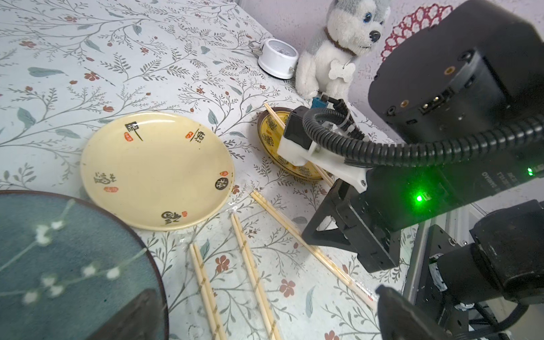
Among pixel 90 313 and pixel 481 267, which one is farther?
pixel 481 267

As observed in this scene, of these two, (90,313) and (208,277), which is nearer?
(90,313)

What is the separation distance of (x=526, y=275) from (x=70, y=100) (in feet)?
1.704

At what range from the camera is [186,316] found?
82 millimetres

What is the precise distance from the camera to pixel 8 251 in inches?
6.17

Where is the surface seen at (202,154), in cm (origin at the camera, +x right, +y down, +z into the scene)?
(-8.7, -1.9, 28.7)

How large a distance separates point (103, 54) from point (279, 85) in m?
0.307

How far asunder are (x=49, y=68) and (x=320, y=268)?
397 millimetres

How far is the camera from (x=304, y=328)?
0.219 metres

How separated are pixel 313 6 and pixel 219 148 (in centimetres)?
53.9

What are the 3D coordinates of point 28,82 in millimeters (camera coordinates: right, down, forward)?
(-274, -92, 257)

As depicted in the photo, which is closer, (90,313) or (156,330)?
(156,330)

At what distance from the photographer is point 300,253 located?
264mm

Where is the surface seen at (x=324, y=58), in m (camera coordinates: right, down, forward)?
(0.109, -0.217, 0.468)

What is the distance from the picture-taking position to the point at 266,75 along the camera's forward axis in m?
0.497

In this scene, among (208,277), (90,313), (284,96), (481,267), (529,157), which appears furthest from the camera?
(284,96)

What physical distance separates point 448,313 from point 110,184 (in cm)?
41.8

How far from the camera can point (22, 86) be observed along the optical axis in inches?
9.94

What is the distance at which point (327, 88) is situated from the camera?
1.657 ft

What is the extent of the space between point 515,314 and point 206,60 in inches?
22.50

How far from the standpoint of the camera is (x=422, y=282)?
0.307m

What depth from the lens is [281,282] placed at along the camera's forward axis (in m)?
0.236

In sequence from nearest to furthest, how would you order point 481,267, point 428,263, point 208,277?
1. point 208,277
2. point 481,267
3. point 428,263
